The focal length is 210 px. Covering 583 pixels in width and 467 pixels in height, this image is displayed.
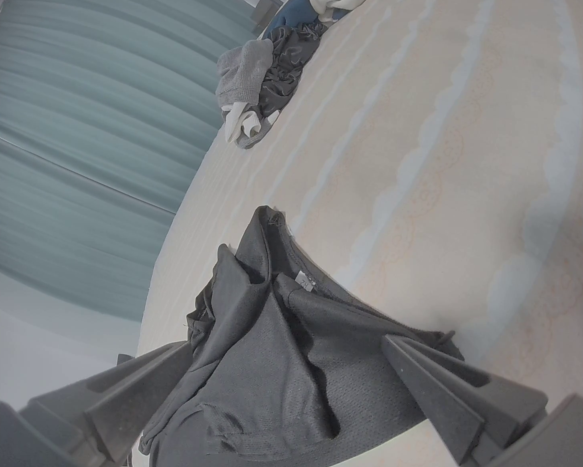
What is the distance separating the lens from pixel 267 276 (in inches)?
6.16

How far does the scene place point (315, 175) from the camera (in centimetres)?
18.7

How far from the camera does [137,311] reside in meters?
1.999

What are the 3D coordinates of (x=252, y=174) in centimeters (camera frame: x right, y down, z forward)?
(-6.0, -9.2, 31.5)

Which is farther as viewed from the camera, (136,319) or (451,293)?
(136,319)

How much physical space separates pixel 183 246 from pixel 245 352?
0.542m

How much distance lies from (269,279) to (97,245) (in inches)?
87.79

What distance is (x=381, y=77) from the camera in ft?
0.523

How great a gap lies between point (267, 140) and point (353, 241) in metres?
0.270

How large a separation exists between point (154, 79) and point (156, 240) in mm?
1331

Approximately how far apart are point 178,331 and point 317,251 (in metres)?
0.370

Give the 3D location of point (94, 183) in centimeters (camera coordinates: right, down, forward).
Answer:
(-159.4, -42.0, 123.8)

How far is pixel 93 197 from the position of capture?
1.281m

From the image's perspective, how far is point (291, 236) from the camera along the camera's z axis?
18.4 centimetres

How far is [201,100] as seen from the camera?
4.181 feet

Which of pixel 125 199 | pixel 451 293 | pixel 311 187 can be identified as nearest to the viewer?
pixel 451 293

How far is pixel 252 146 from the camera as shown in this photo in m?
0.380

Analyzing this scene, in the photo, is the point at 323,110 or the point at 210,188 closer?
the point at 323,110

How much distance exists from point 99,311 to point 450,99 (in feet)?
9.875

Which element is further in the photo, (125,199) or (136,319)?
(136,319)

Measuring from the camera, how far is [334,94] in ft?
0.698

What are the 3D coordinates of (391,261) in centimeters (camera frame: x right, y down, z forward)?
(5.3, 1.5, 10.4)

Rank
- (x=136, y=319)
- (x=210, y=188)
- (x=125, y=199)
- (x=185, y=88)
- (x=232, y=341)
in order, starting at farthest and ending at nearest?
(x=136, y=319)
(x=125, y=199)
(x=185, y=88)
(x=210, y=188)
(x=232, y=341)
